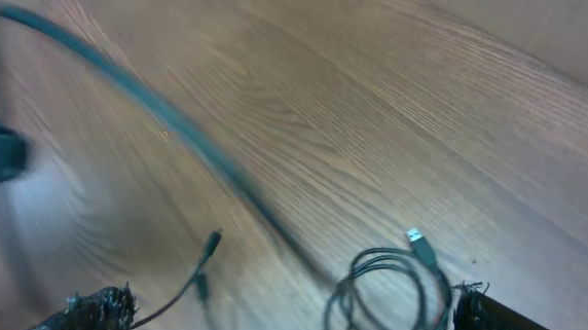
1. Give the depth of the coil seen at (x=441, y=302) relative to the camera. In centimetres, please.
32.0
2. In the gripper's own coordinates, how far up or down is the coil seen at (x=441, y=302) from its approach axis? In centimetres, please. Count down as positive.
16.7
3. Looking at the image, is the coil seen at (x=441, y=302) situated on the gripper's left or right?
right
